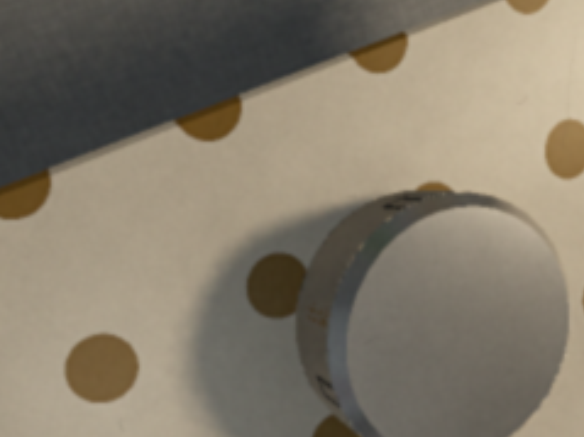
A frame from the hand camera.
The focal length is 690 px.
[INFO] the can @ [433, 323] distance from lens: 0.200 metres.
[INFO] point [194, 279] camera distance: 0.211 metres.
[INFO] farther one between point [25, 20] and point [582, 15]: Point [25, 20].
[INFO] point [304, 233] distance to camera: 0.222 metres.
